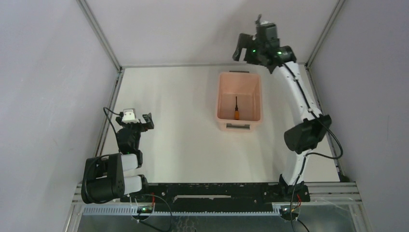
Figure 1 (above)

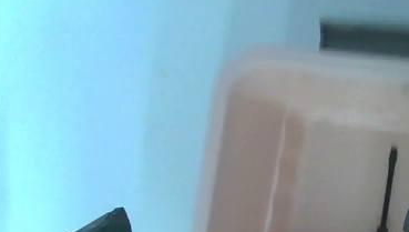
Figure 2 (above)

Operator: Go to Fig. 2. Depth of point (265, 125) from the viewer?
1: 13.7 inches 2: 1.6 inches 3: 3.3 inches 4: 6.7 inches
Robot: 1
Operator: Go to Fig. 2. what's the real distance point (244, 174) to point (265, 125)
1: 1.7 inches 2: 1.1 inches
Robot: 1
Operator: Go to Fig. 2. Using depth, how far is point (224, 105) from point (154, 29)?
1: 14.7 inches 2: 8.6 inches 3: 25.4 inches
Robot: 2
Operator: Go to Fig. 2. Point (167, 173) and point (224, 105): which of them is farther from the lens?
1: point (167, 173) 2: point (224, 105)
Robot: 1
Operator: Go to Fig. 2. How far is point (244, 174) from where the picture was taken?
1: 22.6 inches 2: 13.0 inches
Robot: 2
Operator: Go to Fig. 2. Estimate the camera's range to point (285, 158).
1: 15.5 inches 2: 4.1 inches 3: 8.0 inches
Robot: 1
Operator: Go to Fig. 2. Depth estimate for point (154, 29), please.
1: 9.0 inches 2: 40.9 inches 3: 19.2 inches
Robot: 3
